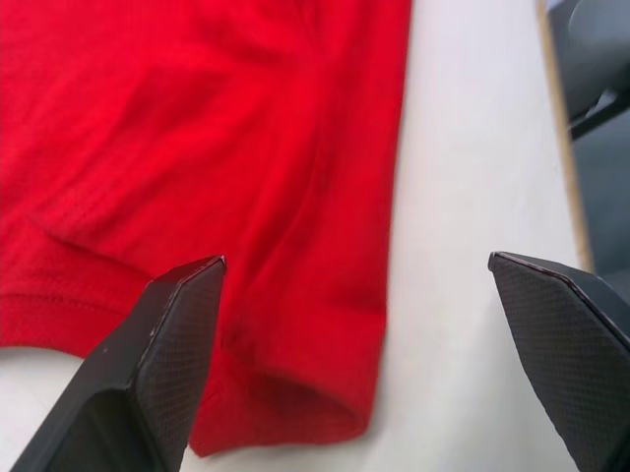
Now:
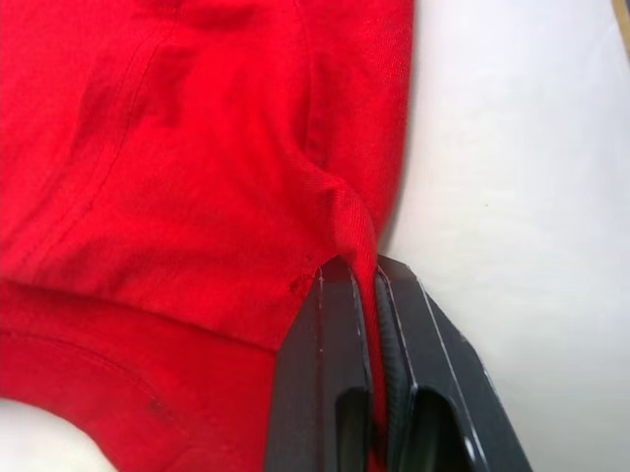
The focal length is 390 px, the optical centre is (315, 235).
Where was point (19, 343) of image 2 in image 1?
[81, 312]
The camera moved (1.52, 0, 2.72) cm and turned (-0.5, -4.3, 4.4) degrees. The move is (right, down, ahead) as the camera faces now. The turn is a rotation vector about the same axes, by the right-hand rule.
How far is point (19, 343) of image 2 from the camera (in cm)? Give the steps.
Match in image 1: (81, 312)
Lens distortion: small
With the camera's turn undone = (81, 312) rotated by (0.5, 4.3, -4.4) degrees = (126, 321)
Disparity in x = 126 - 19 = 107 px
Pixels from centre = 126 - 315 = -189 px
Depth = (focal length × move right - pixels from centre × move ahead) / disparity = (390 × 1.52 - (-189) × 2.72) / 107 = (592.8 - (-514.08)) / 107 = 1106.88 / 107 = 10.3 cm
